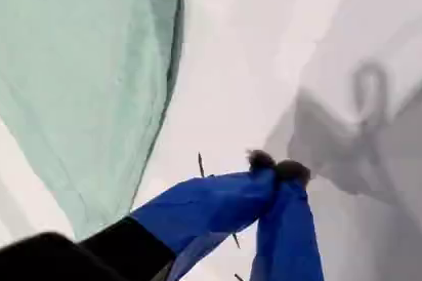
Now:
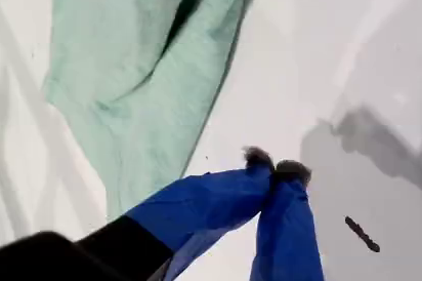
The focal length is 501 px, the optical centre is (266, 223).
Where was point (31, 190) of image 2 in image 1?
out of view
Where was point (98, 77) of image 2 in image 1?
[11, 81]
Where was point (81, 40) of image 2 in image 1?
out of view
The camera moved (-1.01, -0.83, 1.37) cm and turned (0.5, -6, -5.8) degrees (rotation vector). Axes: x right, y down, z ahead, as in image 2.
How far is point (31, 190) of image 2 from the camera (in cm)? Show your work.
Same point in image 1: out of view, so can't triangulate
Estimated depth ≈ 53.7 cm
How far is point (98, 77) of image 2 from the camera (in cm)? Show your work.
Same point in image 1: (11, 81)
Lens distortion: small
With the camera's turn undone = (11, 81) rotated by (-0.5, 6, 5.8) degrees = (89, 71)
Disparity in x = 89 - 98 = -9 px, too small to triangulate
Estimated depth ≈ 34.2 cm
